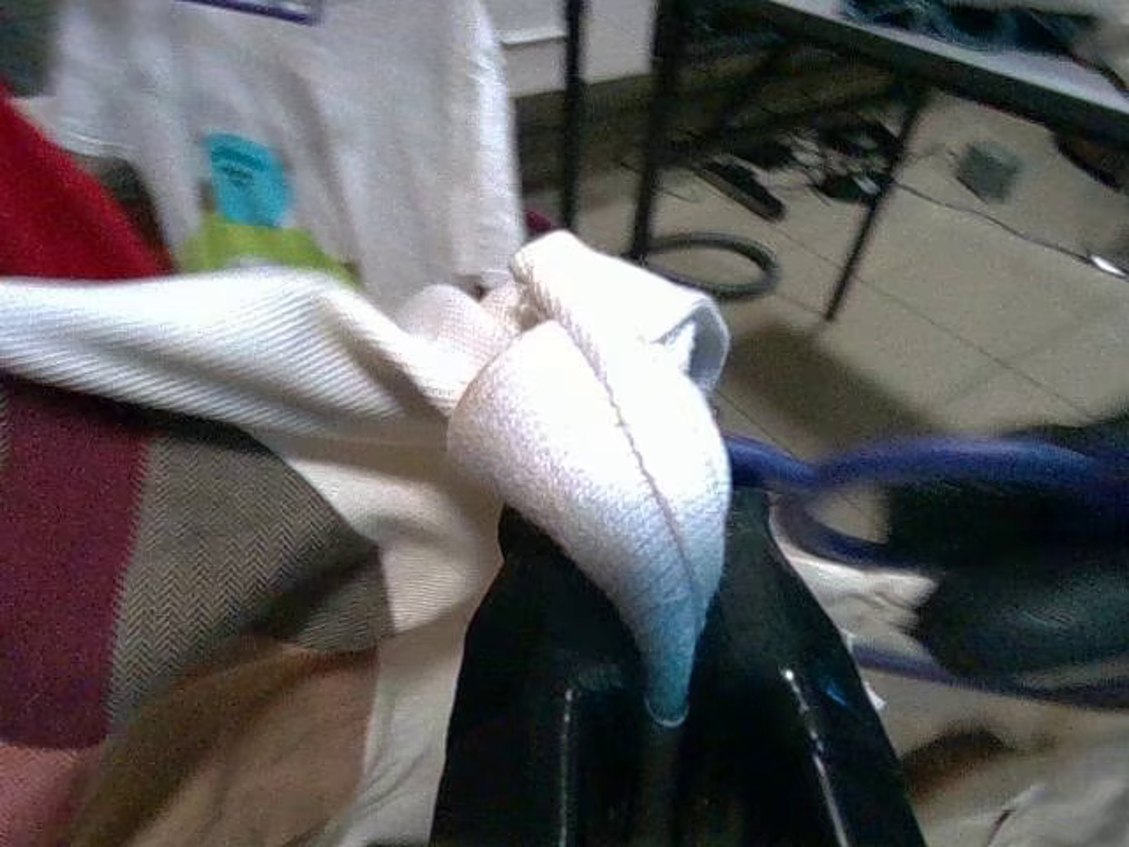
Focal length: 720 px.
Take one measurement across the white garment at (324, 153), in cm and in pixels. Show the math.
Physical size ~ 37.2 cm
Edge pixels: (82, 153), (512, 153)
Apparent size = 512 - 82 = 430 px
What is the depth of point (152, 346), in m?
0.080
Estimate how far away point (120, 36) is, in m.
0.537
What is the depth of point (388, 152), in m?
0.588
